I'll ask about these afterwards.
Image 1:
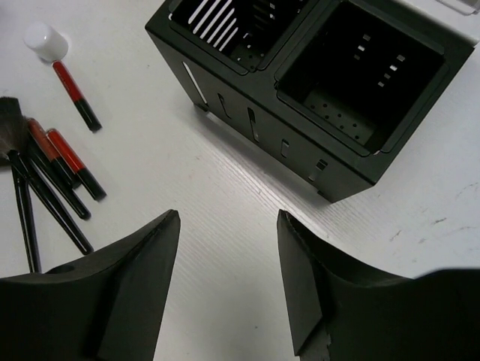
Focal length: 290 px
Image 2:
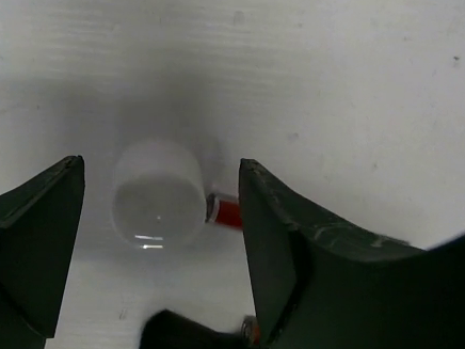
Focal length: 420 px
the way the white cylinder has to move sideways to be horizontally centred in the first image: right.
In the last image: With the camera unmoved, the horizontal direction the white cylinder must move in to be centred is right.
